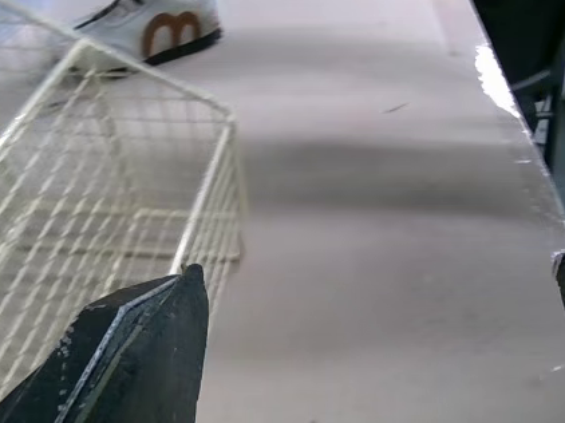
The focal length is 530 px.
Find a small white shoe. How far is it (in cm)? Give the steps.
Pixel: (159, 20)
Edges: (84, 19), (218, 10)
Span in the image = √((218 - 84)² + (19 - 10)²) = 134 px
Physical span ≈ 11.6 cm
Depth = focal length × physical span / span in the image = 530 × 11.6 / 134 = 45.9 cm
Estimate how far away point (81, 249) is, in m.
0.327
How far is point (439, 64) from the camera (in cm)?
49.8
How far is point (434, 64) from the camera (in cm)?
49.8
